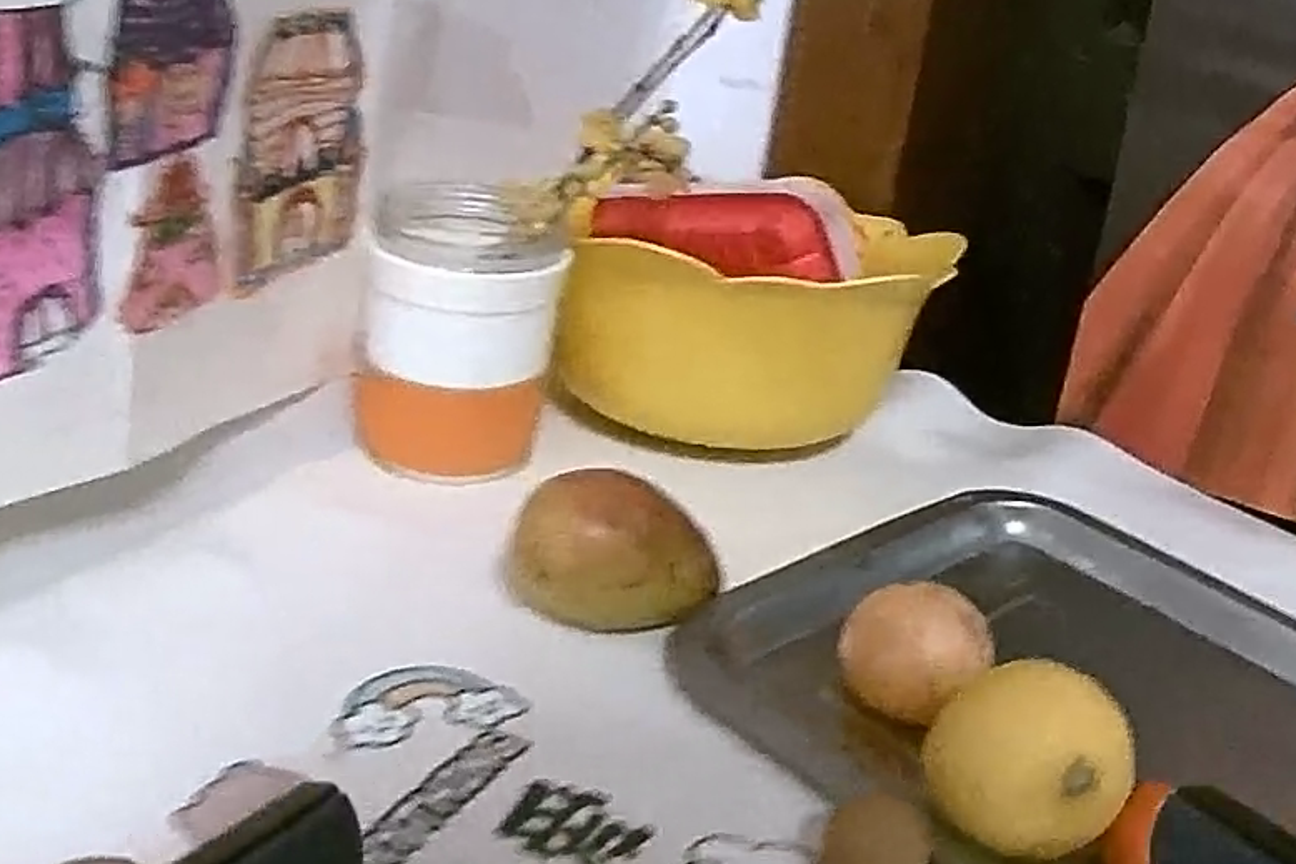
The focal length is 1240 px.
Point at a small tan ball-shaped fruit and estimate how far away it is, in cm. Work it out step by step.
Location: (915, 646)
Edges: (855, 698), (965, 596)
Size in the image = √((965 - 855)² + (698 - 596)²) = 150 px
Real size ≈ 4.8 cm
Depth = focal length · real size / size in the image = 1240 · 4.8 / 150 = 39.7 cm
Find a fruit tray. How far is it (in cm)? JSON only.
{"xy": [1248, 706], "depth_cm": 41.9}
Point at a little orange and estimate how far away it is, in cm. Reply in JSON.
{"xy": [1110, 849], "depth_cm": 32.8}
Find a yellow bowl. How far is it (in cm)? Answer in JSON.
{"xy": [683, 353], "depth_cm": 52.6}
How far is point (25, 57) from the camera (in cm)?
29.3
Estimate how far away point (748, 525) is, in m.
0.518
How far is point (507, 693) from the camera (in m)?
0.373
